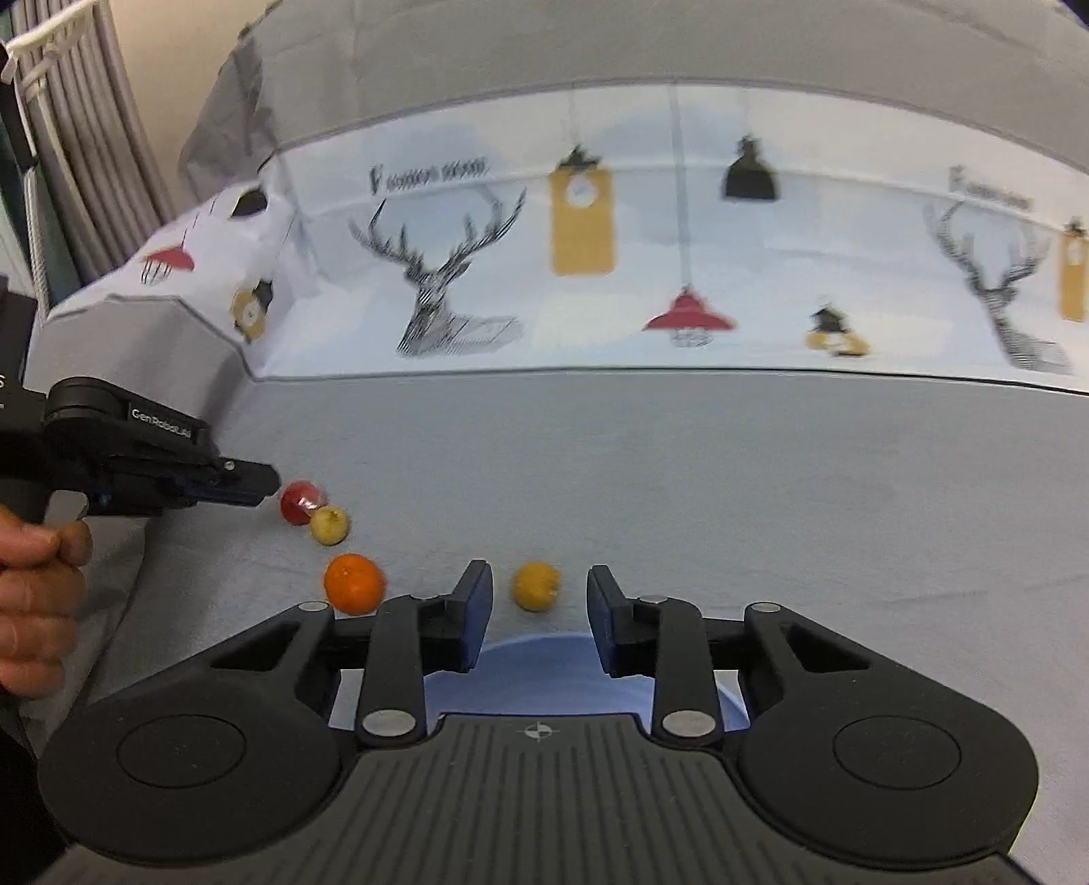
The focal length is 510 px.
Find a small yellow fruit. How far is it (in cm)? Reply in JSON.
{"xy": [535, 588], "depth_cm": 26.8}
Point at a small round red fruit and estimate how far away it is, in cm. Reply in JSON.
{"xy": [300, 499], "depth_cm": 32.8}
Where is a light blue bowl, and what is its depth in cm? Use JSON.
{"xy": [542, 674], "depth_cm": 23.4}
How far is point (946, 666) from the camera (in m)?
0.195
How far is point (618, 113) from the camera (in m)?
0.399
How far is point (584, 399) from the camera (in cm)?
38.7
